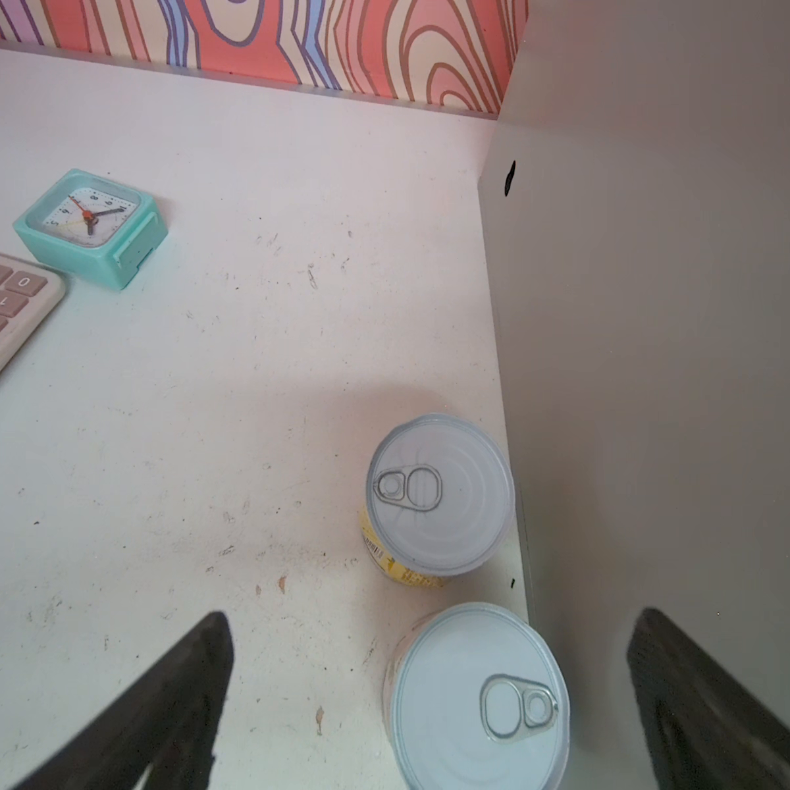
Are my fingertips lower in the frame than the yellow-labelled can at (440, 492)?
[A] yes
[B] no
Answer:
A
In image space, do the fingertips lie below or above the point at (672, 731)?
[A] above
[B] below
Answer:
A
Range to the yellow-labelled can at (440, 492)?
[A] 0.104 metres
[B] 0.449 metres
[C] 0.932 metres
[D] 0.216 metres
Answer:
D
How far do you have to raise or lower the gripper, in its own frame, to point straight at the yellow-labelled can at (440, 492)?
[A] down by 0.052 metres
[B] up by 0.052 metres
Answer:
A
